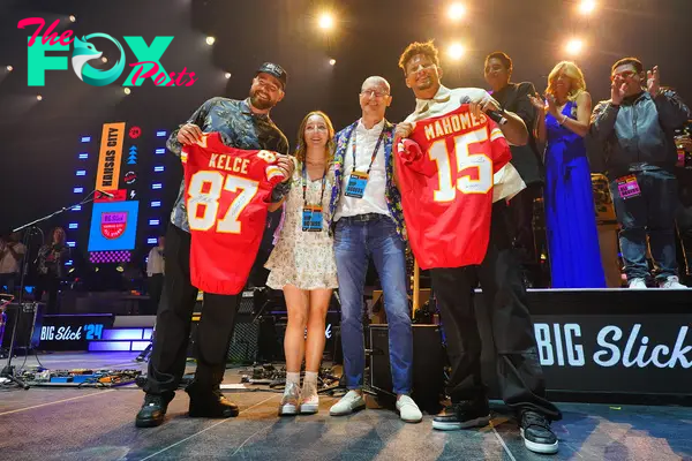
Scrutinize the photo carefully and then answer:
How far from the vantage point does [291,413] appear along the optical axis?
2.27 m

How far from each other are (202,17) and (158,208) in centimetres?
752

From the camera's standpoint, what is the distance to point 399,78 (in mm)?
8320

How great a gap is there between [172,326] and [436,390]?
1562 mm

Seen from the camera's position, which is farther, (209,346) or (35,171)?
(35,171)

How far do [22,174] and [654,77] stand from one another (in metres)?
16.5

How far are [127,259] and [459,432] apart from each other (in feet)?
46.6

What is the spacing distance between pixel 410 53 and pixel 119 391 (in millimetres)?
3299

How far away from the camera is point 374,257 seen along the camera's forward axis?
2502 mm

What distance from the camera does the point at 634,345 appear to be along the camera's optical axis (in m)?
2.49

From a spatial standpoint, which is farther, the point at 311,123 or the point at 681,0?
the point at 681,0

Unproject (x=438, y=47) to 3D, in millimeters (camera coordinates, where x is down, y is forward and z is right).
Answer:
(-3495, 7754, 1775)

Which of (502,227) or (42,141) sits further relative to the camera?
(42,141)

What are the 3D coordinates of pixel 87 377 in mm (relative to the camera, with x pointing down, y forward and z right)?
(1344, 3705, -2366)

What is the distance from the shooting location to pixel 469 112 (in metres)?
2.13

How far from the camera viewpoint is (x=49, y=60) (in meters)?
11.4

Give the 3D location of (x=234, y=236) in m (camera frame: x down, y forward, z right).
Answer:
(0.04, 2.30, -0.63)

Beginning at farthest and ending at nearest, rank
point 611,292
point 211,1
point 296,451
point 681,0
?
point 211,1 → point 681,0 → point 611,292 → point 296,451

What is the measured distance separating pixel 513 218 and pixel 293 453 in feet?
8.94

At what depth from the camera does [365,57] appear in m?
8.29

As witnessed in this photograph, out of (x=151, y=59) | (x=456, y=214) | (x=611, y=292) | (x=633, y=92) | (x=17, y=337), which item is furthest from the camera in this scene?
(x=151, y=59)

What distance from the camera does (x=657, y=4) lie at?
600 cm

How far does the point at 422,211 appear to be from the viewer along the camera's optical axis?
6.97 ft
